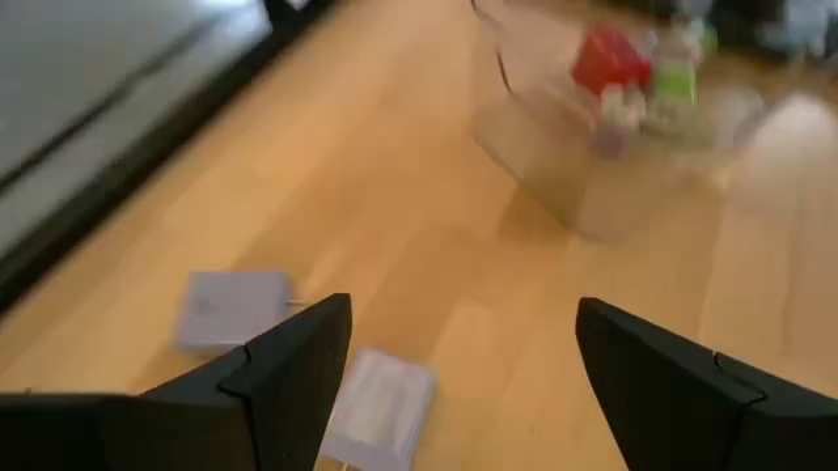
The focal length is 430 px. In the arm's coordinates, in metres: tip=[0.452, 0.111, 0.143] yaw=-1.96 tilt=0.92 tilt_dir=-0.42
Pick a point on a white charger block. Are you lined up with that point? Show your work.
White charger block: pixel (237, 300)
Going straight down, the gripper lands at: (432, 419)
Error right in the image ≈ -0.111 m
Error up in the image ≈ 0.057 m
Image right, in the arm's axes = (cos(yaw), sin(yaw)) = (cos(-1.96), sin(-1.96)) = (-0.379, -0.925)
Image up, in the arm's axes = (-sin(yaw), cos(yaw)) = (0.925, -0.379)
Move = error right × image right + error up × image up = -0.111 × (-0.379, -0.925) + 0.057 × (0.925, -0.379) = (0.095, 0.081) m
Goal = tip + move = (0.452, 0.111) + (0.095, 0.081) = (0.547, 0.192) m
Length of the move = √(0.095² + 0.081²) = 0.125 m
Lined up (within 0.02 m)? 0.125 ≥ 0.02, so no
